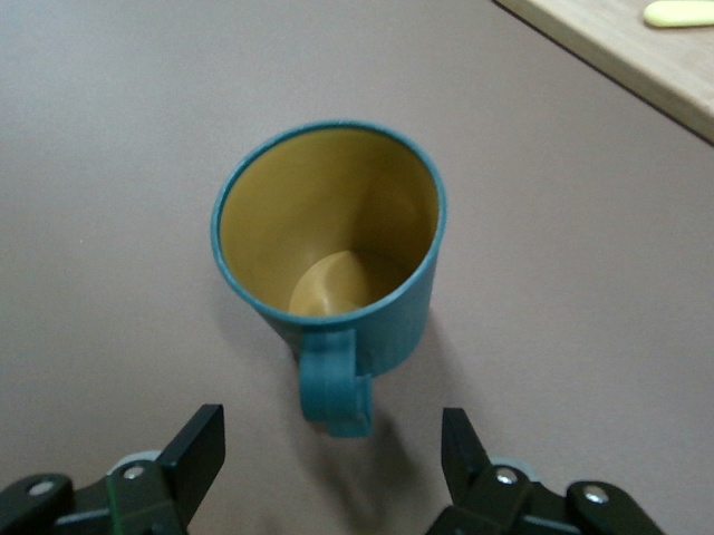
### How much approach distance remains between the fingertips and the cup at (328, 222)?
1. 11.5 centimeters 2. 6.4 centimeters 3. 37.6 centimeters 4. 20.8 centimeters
2.

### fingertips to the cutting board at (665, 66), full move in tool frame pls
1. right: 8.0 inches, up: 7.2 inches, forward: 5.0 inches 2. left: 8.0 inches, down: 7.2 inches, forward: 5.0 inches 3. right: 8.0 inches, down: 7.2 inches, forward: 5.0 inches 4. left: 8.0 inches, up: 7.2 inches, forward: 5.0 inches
1.

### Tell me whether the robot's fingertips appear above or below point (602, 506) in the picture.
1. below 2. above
2.

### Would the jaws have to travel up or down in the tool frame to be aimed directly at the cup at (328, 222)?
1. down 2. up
2.

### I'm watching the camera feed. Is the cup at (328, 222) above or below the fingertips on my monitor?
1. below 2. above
2.

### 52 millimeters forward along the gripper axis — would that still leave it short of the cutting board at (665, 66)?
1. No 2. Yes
2.

